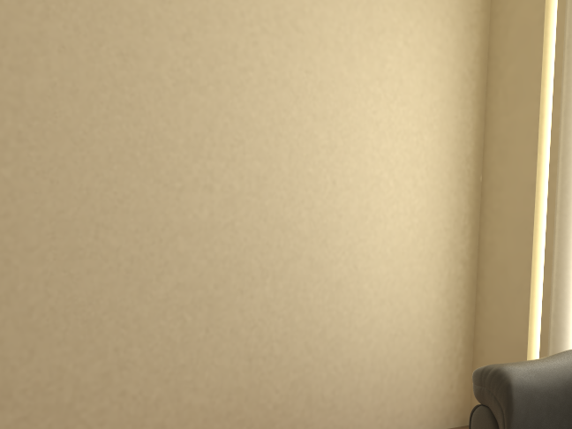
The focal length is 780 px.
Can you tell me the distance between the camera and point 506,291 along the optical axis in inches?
163

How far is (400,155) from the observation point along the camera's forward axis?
395 centimetres

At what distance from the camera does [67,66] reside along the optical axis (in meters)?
2.98

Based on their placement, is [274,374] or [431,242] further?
[431,242]

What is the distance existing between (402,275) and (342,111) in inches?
35.3

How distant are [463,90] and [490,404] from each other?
1868 mm

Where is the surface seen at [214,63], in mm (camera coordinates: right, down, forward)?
(-309, -651, 3335)

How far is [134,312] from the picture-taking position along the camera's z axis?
3.21 metres

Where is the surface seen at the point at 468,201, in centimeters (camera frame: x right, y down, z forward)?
(96, -7, 424)

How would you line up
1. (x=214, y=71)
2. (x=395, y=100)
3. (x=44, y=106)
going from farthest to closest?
(x=395, y=100) > (x=214, y=71) > (x=44, y=106)

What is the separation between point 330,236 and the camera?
3743mm

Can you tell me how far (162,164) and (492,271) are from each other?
1938mm

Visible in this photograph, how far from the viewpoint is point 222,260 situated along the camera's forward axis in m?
3.42

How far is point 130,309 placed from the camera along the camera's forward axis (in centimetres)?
319

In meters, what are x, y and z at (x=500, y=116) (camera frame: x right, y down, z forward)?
(1.12, -0.52, 4.18)

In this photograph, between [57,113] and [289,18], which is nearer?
[57,113]

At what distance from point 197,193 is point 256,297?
56 centimetres

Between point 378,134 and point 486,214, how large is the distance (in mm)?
820

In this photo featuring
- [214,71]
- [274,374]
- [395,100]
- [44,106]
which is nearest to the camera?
[44,106]

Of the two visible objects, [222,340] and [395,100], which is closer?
[222,340]

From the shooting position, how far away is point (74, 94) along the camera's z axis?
3.00 meters

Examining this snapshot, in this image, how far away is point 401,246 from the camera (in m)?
3.99

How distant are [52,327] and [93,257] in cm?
31
